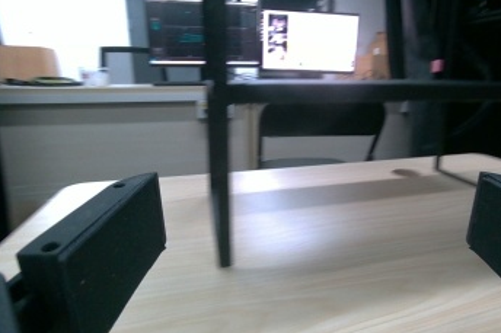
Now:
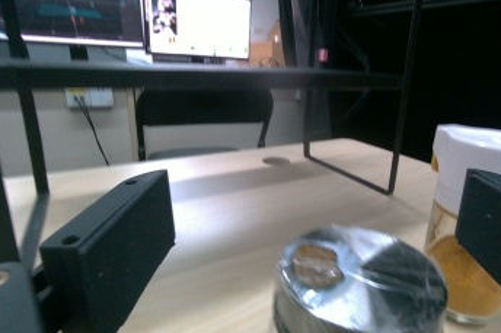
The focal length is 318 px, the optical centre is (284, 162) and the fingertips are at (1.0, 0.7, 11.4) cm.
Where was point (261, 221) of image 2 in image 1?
[394, 232]
